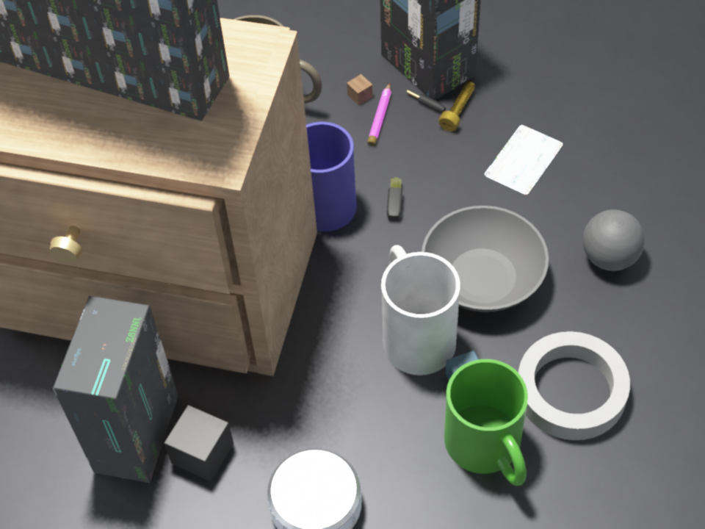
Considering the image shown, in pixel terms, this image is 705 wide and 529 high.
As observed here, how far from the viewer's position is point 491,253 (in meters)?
1.290

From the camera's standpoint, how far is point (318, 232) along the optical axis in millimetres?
1319

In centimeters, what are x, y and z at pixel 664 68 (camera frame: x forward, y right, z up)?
(143.6, 36.5, 22.9)

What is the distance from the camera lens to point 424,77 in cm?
140.4

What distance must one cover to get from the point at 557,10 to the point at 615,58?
102mm

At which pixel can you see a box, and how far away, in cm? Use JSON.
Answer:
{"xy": [117, 388], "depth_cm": 102.8}

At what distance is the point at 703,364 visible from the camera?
1.210 meters

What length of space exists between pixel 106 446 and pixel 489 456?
34.8 cm

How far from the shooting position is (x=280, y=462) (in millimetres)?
1131

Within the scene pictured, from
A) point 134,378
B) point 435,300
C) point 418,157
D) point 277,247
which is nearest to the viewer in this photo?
point 134,378

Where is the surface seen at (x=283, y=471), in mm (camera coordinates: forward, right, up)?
(1122, -63, -189)

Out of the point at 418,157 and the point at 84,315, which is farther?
the point at 418,157

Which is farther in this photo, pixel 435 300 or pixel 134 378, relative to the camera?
pixel 435 300

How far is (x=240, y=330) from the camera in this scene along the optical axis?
1149 mm

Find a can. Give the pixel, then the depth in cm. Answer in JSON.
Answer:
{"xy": [314, 491], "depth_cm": 111.0}

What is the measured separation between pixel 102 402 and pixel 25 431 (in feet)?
0.655

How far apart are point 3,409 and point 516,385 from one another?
0.503 meters

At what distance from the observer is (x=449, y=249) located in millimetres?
1285

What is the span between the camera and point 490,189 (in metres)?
1.344
